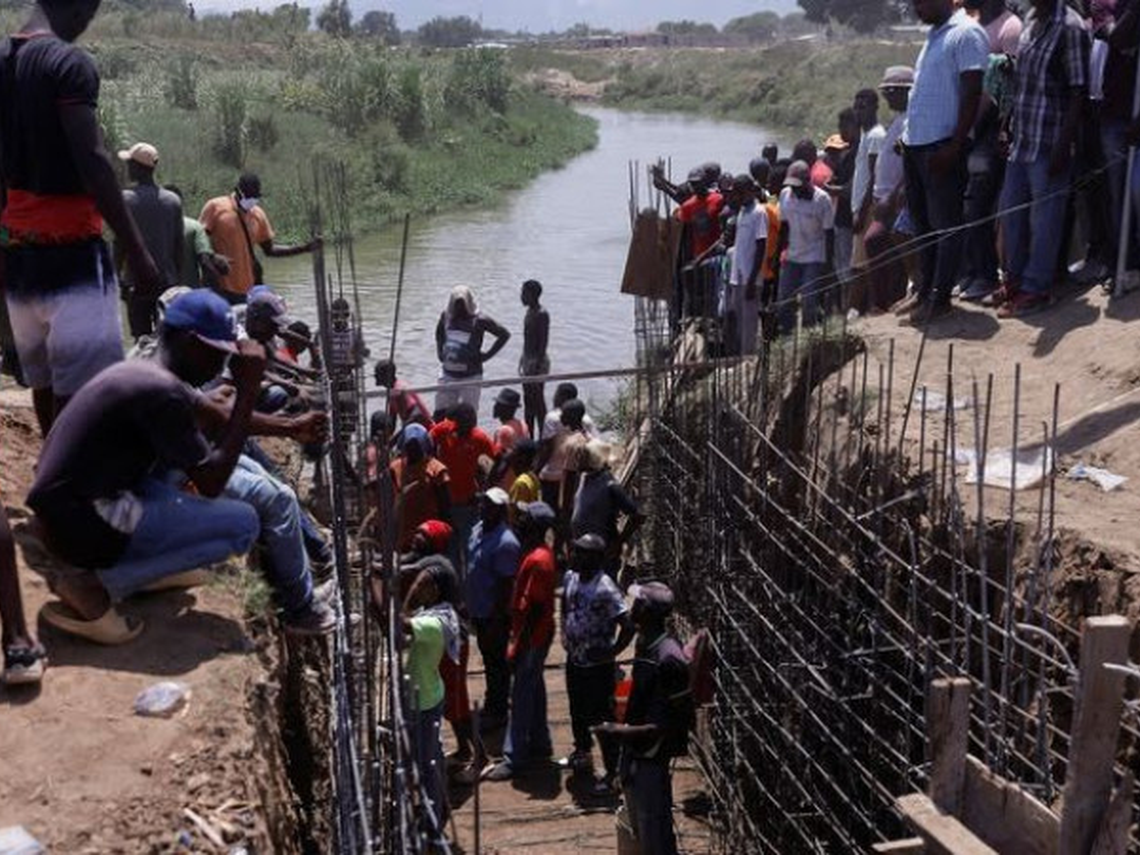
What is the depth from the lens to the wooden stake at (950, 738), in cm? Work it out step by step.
Opposite edges: (953, 677), (943, 810)
Real size across the view: about 32.4 cm
Apparent size = sqrt((953 - 943)^2 + (810 - 677)^2) = 133 px
Focal length: about 1570 px
Depth = focal length * real size / apparent size = 1570 * 32.4 / 133 = 382.5 cm
